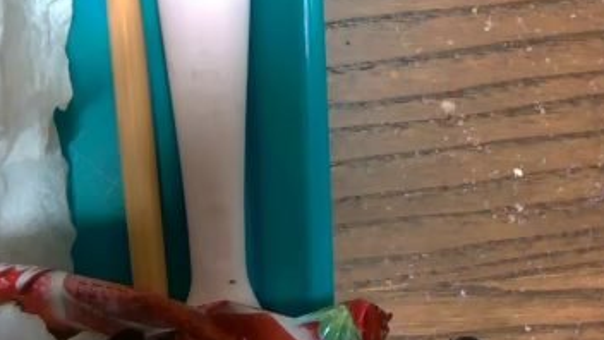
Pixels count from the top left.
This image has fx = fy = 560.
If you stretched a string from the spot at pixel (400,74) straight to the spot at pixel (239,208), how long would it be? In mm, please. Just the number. 50
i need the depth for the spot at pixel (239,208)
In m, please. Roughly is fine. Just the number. 0.12
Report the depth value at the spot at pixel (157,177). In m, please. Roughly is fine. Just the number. 0.12
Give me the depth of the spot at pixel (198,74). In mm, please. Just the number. 117
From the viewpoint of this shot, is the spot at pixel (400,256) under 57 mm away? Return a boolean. False
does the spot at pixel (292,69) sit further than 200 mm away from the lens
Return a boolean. False
